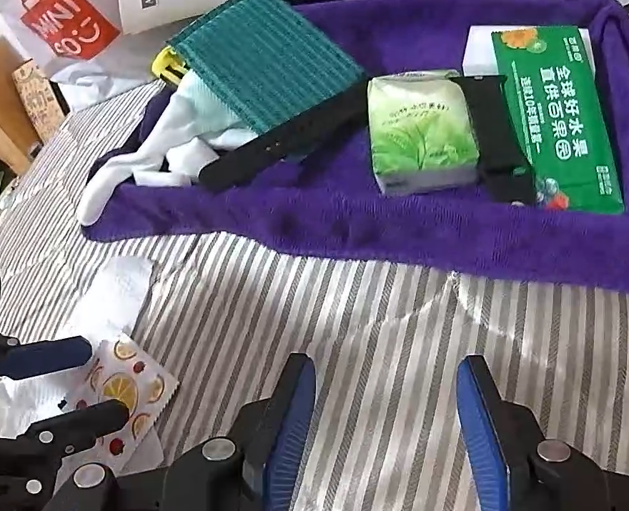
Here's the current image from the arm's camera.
How far away does the white block at pixel <477, 51> sit from the point where this was shot? Answer in centimeters. Answer: 23.1 cm
From where this photo was taken, how far away is the packet at pixel <127, 391>? Answer in centimeters. Answer: 21.7 cm
For the long green box at pixel <560, 119> and the teal ribbed cloth at pixel <263, 69>, whose distance to the camera is larger? Answer: The teal ribbed cloth
How much larger is the depth of the black strap at pixel <277, 144> than that of the surface at <330, 366>? Answer in centimeters. Answer: 4.7 cm
